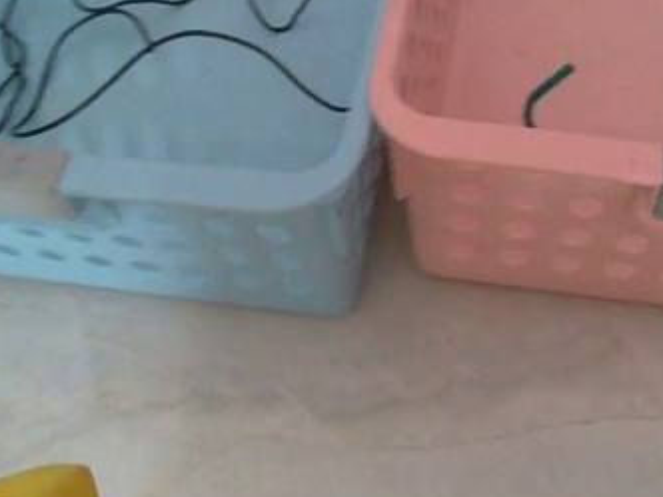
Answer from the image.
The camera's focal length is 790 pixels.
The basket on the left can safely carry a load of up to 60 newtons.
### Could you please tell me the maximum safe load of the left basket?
60 newtons

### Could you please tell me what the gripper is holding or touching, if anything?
Nothing that can be seen.

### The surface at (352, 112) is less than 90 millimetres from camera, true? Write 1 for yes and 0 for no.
0

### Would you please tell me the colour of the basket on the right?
The basket on the right is pink.

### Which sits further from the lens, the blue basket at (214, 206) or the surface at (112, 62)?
the surface at (112, 62)

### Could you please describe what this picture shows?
Two plastic baskets with perforated sides stand next to each other on a pale marbled surface, with thin dark cables in one, a short dark green piece in the other, and part of a yellow object at the bottom left edge.

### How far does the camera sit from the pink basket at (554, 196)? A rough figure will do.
178 millimetres

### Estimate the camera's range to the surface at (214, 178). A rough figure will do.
169 millimetres

